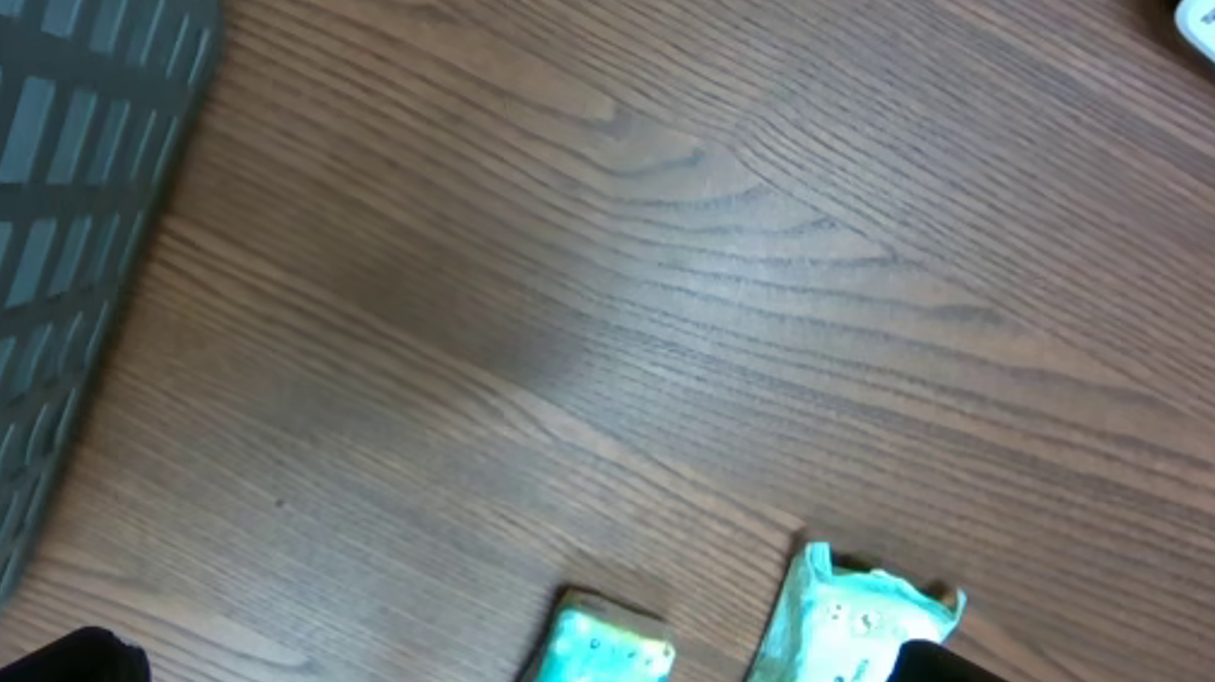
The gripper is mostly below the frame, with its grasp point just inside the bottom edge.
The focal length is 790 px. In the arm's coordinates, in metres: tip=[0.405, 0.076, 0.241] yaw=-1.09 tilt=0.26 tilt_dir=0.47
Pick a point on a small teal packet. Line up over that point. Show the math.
Small teal packet: at (596, 673)
Spot straight below the gripper: (503, 366)
Error right in the image ≈ 0.042 m
Error up in the image ≈ -0.130 m
Image right, in the arm's axes = (cos(yaw), sin(yaw)) = (cos(-1.09), sin(-1.09)) = (0.462, -0.887)
Image up, in the arm's axes = (-sin(yaw), cos(yaw)) = (0.887, 0.462)
Move = error right * image right + error up * image up = 0.042 * (0.462, -0.887) + (-0.130) * (0.887, 0.462) = (-0.096, -0.097) m
Target = tip + move = (0.405, 0.076) + (-0.096, -0.097) = (0.309, -0.021) m
Length of the move = sqrt((-0.096)^2 + (-0.097)^2) = 0.136 m
Already lined up (within 0.02 m)? 0.136 >= 0.02, so no
